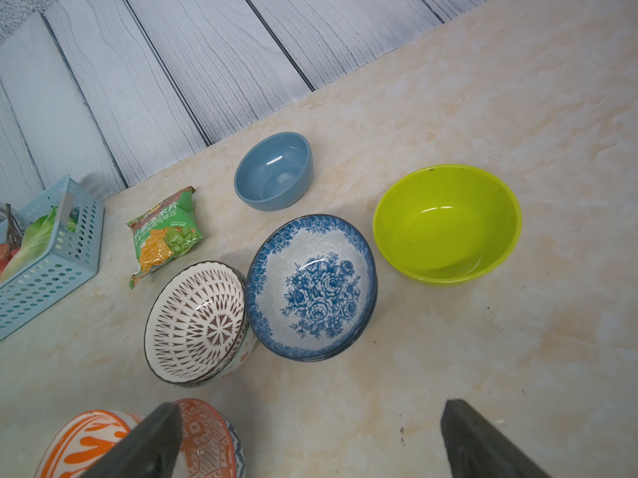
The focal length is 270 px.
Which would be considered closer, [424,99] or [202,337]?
[202,337]

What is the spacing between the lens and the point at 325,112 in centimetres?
43.8

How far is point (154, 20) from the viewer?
1.317 ft

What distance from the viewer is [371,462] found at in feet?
0.677

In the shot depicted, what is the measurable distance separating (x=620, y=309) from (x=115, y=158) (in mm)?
742

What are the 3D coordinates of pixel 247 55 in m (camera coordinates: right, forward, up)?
(-0.120, 0.448, 0.280)

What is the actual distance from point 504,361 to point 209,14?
54.3 cm

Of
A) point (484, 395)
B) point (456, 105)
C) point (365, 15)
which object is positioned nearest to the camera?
point (484, 395)

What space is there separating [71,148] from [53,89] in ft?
0.333

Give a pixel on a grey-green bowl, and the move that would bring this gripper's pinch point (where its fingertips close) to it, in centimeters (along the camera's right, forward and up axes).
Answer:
[245, 352], offset (-6.4, 14.7, -4.3)

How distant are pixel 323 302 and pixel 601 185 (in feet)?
0.869

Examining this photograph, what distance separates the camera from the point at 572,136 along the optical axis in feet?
0.924

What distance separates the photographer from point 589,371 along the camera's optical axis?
7.60 inches

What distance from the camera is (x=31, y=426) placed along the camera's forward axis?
345mm

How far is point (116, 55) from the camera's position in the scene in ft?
1.383

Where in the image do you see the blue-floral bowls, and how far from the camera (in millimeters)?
(313, 297), 258 millimeters

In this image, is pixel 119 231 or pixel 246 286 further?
pixel 119 231

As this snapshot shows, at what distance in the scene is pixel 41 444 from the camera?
324mm

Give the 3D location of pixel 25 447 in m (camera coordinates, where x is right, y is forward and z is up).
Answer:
(-0.396, 0.330, -0.261)
